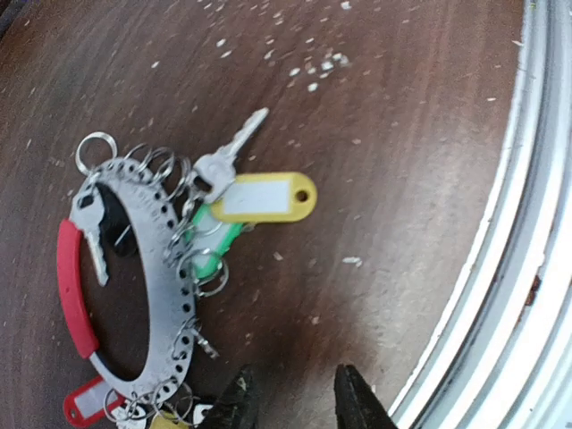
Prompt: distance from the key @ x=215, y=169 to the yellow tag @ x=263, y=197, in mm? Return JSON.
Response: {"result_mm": 26}

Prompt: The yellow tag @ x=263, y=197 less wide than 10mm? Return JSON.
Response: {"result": false}

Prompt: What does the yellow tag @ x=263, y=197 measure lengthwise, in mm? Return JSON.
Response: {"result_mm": 44}

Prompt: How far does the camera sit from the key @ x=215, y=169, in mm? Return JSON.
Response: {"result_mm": 136}

